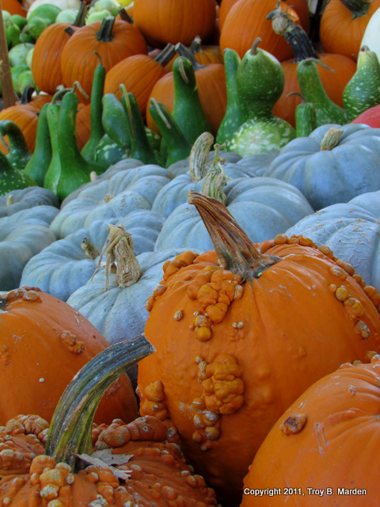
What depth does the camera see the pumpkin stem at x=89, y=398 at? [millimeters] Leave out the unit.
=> 726
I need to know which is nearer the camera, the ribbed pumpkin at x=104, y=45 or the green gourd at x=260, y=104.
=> green gourd
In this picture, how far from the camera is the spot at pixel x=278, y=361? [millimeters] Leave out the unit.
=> 767
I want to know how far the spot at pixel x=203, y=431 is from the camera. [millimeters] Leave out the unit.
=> 781
